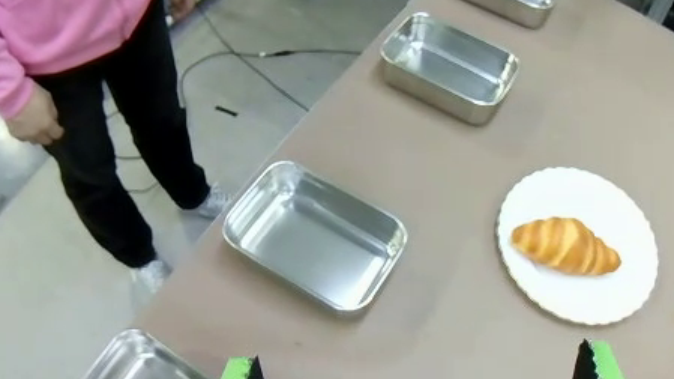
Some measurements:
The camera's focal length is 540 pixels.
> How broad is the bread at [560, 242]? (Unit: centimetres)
6.6cm.
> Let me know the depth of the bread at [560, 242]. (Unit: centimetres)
62.5cm.
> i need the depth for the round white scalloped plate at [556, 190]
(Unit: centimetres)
70.0cm.
